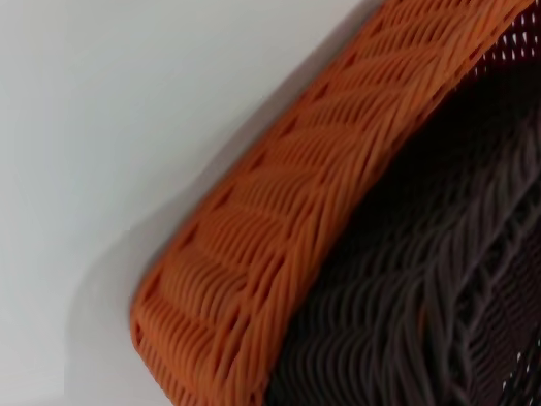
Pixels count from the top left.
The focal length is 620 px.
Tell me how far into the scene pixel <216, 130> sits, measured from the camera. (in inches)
11.7 in
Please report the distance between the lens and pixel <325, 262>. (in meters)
0.237 m
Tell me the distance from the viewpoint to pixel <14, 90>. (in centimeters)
22.0 cm
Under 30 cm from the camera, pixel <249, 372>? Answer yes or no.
yes
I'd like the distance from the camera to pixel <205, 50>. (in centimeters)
27.8 cm
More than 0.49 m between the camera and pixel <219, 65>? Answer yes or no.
no
